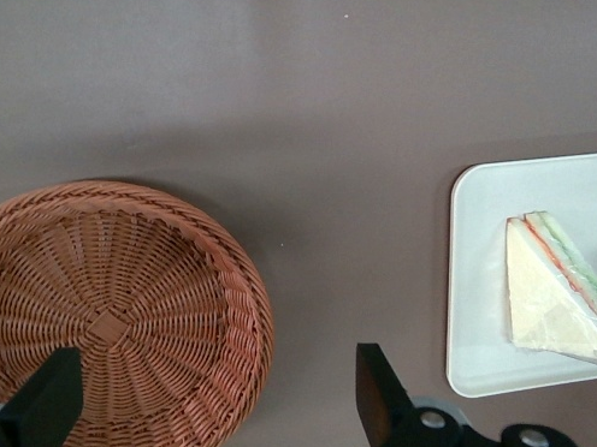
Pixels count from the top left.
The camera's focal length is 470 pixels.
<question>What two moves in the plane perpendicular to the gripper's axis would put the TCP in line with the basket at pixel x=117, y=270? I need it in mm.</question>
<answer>left 111 millimetres and down 77 millimetres</answer>
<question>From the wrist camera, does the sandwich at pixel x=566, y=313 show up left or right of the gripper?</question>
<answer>right</answer>
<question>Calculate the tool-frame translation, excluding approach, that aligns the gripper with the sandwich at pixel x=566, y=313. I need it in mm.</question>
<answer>right 312 millimetres and down 117 millimetres</answer>
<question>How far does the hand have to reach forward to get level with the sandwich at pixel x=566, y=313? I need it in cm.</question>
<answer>about 25.7 centimetres</answer>
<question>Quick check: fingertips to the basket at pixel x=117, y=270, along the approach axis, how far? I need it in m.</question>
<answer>about 0.266 metres</answer>
